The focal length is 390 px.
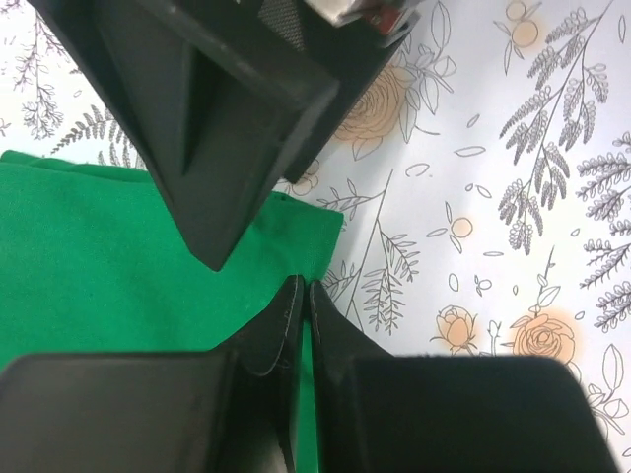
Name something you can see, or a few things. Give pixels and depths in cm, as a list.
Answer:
- green t-shirt (108, 256): 18.3 cm

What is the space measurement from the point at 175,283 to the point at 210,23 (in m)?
0.130

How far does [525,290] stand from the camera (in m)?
0.175

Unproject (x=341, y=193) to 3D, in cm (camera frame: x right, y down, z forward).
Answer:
(1.6, -2.2, 18.4)

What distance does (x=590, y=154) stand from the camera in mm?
168

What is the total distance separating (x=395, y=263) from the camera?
0.599ft

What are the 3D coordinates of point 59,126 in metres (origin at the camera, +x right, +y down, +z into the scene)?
(-0.132, -0.060, 0.204)

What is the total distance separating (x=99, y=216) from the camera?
7.25 inches

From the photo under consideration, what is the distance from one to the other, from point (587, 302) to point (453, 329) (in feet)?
0.195

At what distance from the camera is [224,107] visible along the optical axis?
0.088 meters

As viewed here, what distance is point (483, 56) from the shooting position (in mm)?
172

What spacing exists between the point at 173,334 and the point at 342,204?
0.098 m

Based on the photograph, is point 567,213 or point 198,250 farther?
point 567,213

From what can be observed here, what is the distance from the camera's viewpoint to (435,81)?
0.175 metres

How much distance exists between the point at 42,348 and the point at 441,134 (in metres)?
0.219

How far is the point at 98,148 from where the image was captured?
20.1cm

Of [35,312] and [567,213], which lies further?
[35,312]

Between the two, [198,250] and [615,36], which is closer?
[198,250]
